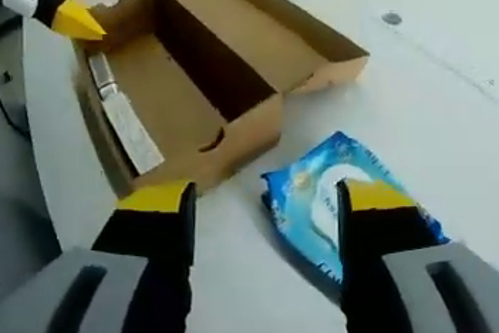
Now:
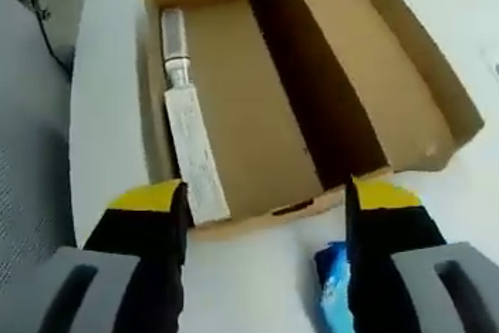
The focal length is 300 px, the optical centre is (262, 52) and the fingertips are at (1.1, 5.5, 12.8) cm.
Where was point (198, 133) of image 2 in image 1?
[132, 120]
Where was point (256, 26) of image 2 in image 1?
[164, 50]
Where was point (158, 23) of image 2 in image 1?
[88, 67]
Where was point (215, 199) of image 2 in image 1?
[153, 155]
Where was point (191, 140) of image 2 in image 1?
[128, 126]
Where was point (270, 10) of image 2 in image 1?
[174, 36]
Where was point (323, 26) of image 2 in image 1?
[213, 29]
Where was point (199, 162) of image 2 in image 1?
[137, 138]
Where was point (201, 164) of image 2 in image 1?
[138, 138]
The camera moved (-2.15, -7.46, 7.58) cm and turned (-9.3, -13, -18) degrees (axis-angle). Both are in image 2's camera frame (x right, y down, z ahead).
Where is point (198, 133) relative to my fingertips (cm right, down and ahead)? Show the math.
Match in image 1: (132, 120)
Lens distortion: noticeable, but triangulation still works here
Without the rotation = (132, 120) rotated by (9.3, 13, 18) degrees = (201, 38)
Shift in y = 38 - 133 = -95 px
Pixels from centre = 38 - 52 = -14 px
Depth = (focal length * move down - pixels from centre * move ahead) / shift = (300 * (-7.46) - (-14) * 7.58) / (-95) = (-2238 - (-106.12)) / (-95) = -2131.88 / (-95) = 22.4 cm
Right of the camera: about -5.0 cm
Down from the camera: about 6.3 cm
From the fingertips = (right, down, depth) - fingertips = (-5.0, 6.3, 22.4) - (1.1, 5.5, 12.8) = (-6.1, 0.8, 9.6) cm
If I closed now, would that point be between the fingertips? no
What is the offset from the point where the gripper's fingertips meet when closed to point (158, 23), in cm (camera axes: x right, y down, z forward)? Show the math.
Match in image 1: (88, 67)
Lens distortion: too large to triangulate
Depth by eye: about 33.9 cm
Right of the camera: about -12.4 cm
Down from the camera: about -3.4 cm
From the fingertips = (right, down, depth) - fingertips = (-12.4, -3.4, 33.9) - (1.1, 5.5, 12.8) = (-13.5, -8.9, 21.1) cm
If I closed now, would that point be between the fingertips? no
